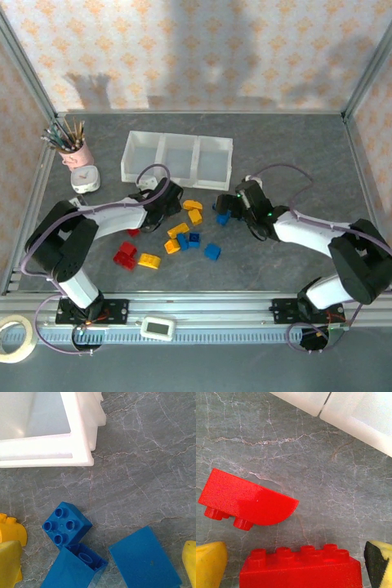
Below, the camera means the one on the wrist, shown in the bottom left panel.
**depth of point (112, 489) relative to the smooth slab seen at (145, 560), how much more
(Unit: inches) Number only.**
2.1

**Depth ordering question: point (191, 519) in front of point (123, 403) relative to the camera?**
Yep.

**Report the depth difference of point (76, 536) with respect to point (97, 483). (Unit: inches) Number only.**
-0.8

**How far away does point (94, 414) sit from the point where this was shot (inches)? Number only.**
5.8

